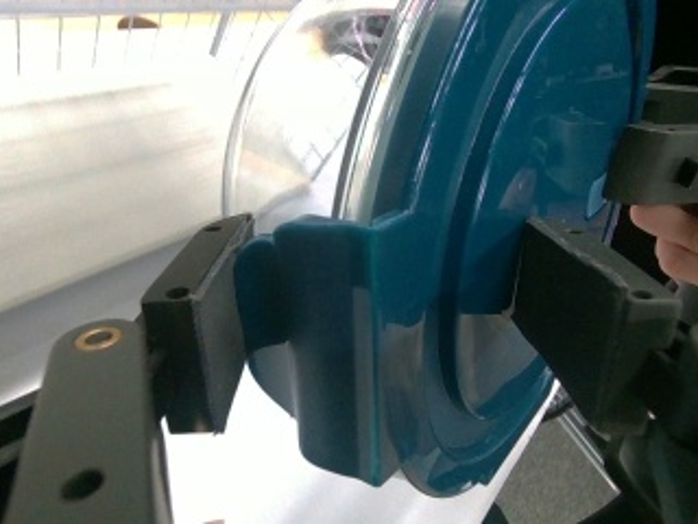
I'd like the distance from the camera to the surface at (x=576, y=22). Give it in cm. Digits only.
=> 9.6
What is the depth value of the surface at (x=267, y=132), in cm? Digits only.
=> 13.1
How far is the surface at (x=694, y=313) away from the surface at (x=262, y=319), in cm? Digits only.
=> 22.5
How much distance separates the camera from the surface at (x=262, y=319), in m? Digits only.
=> 0.093
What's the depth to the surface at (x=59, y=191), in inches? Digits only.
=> 12.2
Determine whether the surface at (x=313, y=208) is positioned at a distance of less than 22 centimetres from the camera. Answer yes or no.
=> yes
